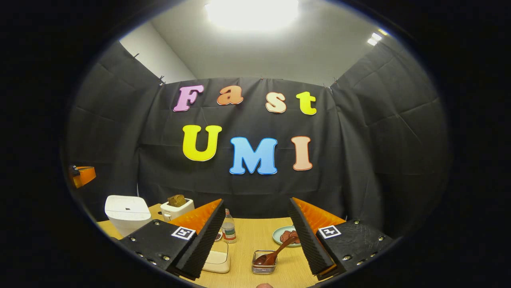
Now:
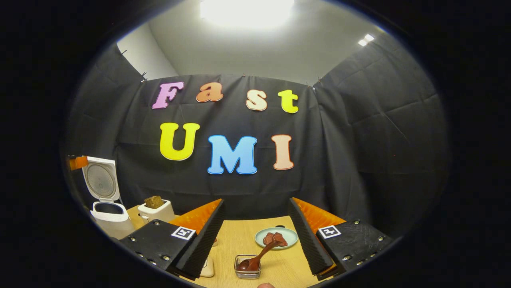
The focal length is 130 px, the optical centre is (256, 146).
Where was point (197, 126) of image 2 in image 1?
[219, 128]
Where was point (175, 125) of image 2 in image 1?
[198, 128]
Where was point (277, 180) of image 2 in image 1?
[296, 180]
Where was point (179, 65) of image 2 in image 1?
[196, 69]
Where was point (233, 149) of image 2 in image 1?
[254, 150]
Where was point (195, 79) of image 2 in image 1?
[215, 83]
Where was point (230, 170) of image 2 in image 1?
[251, 171]
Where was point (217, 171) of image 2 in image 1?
[239, 171]
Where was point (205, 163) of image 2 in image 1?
[227, 163]
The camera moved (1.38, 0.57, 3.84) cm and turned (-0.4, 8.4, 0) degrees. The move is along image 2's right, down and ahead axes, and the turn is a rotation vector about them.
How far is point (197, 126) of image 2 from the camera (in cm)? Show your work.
Same point in image 1: (219, 128)
Lens distortion: too large to triangulate
Depth ≈ 91.7 cm
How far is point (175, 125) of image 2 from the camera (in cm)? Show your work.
Same point in image 1: (198, 128)
Lens distortion: too large to triangulate
Depth ≈ 86.8 cm
